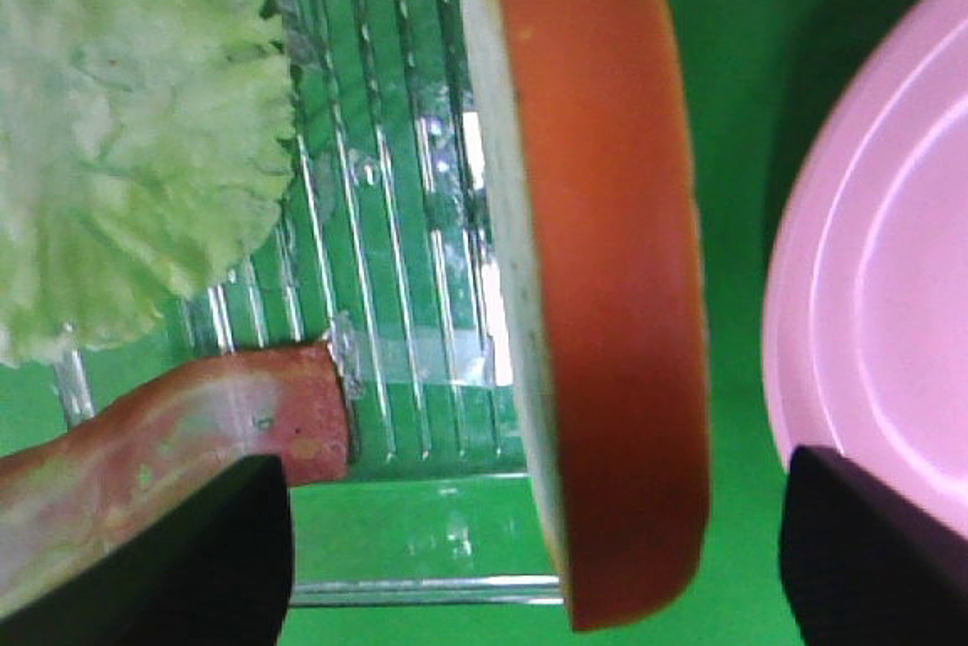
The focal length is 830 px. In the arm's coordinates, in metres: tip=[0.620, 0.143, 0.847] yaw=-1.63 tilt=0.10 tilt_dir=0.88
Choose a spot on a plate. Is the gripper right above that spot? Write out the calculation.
Plate: at (918, 302)
Where the gripper would land: (559, 283)
Offset right in the picture ≈ 0.093 m
Offset up in the picture ≈ 0.002 m
Picture right, in the arm's axes = (cos(yaw), sin(yaw)) = (cos(-1.63), sin(-1.63)) = (-0.059, -0.998)
Picture up, in the arm's axes = (-sin(yaw), cos(yaw)) = (0.998, -0.059)
Move = offset right × picture right + offset up × picture up = 0.093 × (-0.059, -0.998) + 0.002 × (0.998, -0.059) = (-0.003, -0.093) m
Target = tip + move = (0.620, 0.143) + (-0.003, -0.093) = (0.617, 0.050) m
Distance to move = √((-0.003)² + (-0.093)²) = 0.093 m
Lined up (within 0.02 m)? 0.093 ≥ 0.02, so no
